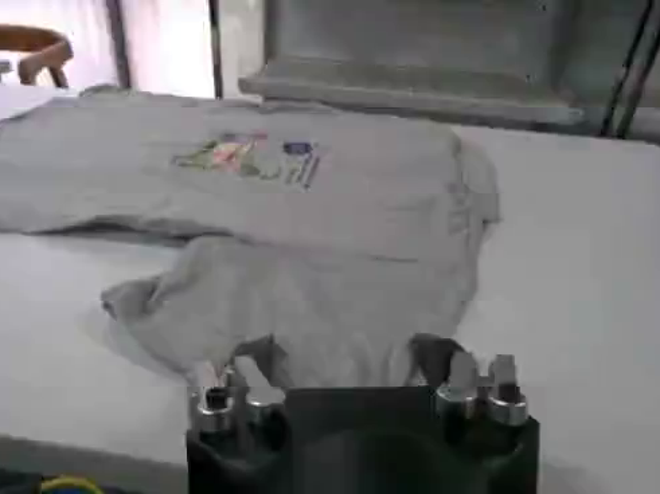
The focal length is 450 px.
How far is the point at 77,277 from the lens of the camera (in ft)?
0.925

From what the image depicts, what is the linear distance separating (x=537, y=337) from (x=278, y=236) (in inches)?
7.40

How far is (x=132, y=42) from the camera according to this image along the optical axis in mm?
1824

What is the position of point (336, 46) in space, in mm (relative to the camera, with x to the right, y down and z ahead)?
(23, -666, 1486)

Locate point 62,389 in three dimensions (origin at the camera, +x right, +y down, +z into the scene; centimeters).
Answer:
(-12.3, 6.6, 20.4)

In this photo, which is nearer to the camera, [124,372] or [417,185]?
[124,372]

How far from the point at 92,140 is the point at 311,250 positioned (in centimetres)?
34.5

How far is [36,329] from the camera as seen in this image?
238 mm

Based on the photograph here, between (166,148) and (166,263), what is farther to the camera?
(166,148)

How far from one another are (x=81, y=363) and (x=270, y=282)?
0.372ft

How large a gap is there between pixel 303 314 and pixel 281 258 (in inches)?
2.49

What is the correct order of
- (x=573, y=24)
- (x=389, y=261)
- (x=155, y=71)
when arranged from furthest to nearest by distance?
(x=155, y=71) > (x=573, y=24) > (x=389, y=261)

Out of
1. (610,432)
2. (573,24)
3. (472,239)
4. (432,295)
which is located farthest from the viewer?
(573,24)

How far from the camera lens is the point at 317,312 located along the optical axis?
264 mm

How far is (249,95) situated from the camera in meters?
1.260

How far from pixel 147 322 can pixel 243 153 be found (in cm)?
29.5

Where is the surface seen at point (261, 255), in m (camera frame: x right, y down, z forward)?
(-0.048, 0.006, 0.312)

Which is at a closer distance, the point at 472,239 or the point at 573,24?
the point at 472,239

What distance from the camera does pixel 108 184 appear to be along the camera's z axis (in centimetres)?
40.5

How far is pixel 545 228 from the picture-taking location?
0.378m

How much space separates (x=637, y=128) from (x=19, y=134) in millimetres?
1295

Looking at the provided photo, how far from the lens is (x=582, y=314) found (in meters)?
0.274

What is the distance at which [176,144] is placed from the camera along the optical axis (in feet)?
1.693
